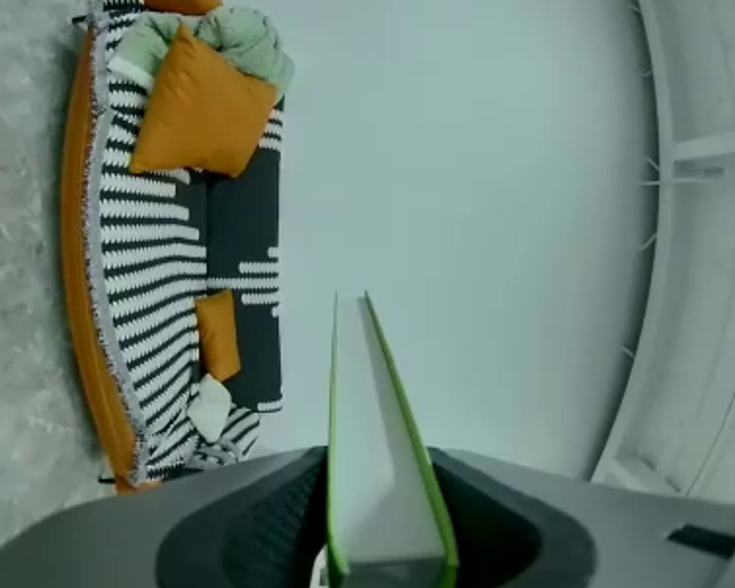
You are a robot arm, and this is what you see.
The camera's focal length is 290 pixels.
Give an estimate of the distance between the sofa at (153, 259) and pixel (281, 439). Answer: 105.1cm
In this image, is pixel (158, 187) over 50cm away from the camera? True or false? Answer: true
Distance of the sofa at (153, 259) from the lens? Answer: 74.6cm
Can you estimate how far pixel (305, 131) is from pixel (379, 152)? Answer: 31.0cm
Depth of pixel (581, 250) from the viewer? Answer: 124.7cm
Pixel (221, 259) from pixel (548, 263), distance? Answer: 142.5cm
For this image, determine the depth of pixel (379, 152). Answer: 113.4cm
